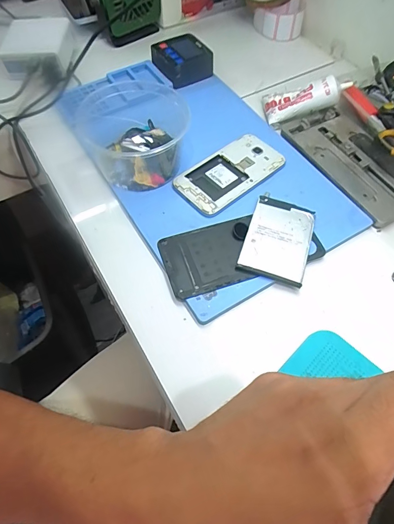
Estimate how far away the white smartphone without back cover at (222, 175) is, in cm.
41.2
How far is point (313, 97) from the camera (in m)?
0.438
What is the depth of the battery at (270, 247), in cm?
36.0
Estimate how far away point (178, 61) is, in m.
0.483
